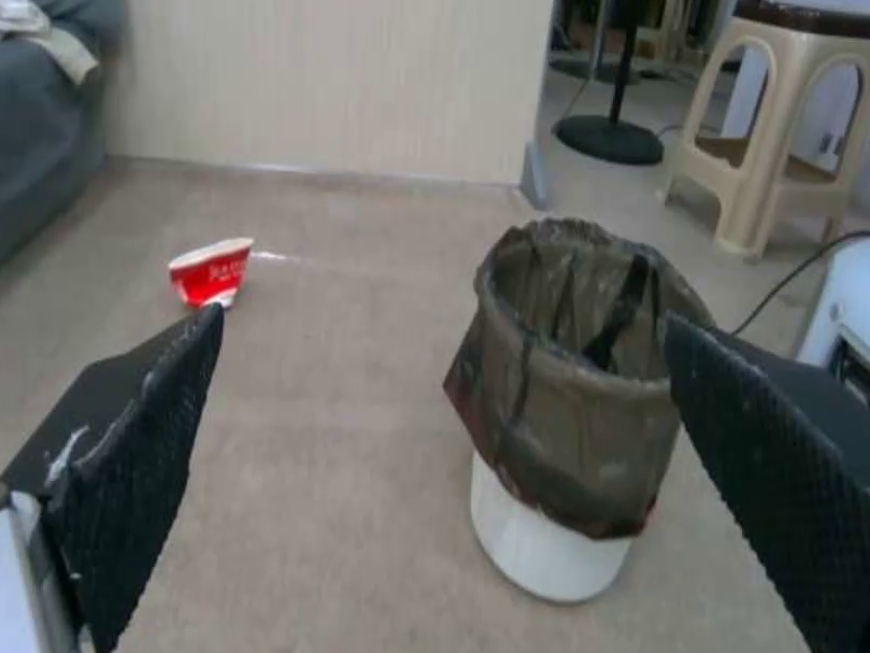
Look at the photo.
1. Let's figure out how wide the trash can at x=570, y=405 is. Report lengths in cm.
24.0 cm
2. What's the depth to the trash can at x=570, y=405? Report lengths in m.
0.465 m
